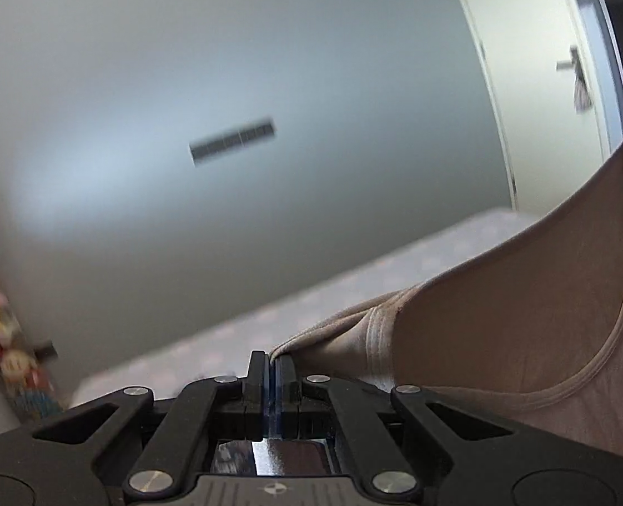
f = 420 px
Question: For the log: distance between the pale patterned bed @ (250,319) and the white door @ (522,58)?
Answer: Approx. 2.08 m

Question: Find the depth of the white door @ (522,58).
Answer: Approx. 1.99 m

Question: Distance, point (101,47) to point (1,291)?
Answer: Approx. 1.33 m

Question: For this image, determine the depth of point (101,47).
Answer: Approx. 1.64 m

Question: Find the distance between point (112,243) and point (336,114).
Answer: Approx. 1.30 m

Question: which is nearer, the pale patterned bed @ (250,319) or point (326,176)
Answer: The pale patterned bed @ (250,319)

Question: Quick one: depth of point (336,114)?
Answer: Approx. 2.08 m

